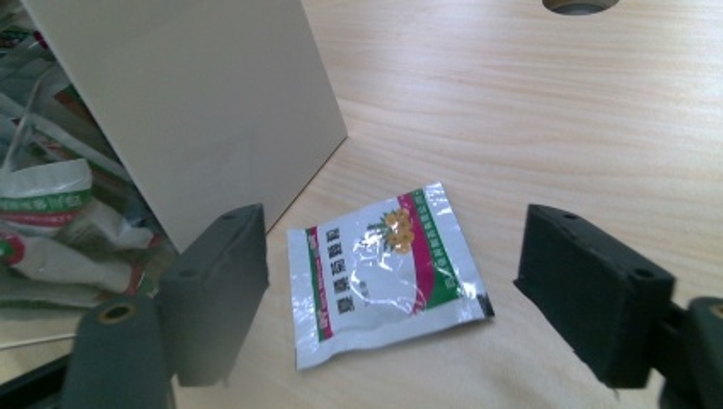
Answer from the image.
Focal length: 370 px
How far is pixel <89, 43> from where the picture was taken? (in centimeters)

11 cm

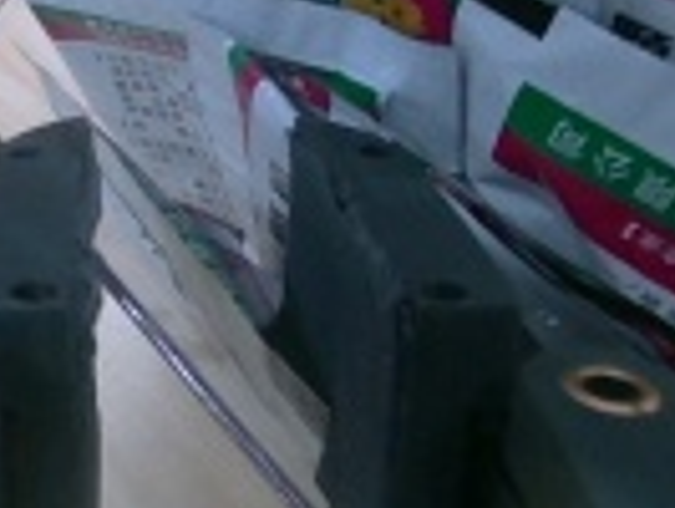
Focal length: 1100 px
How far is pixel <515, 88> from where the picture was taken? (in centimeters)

13 cm

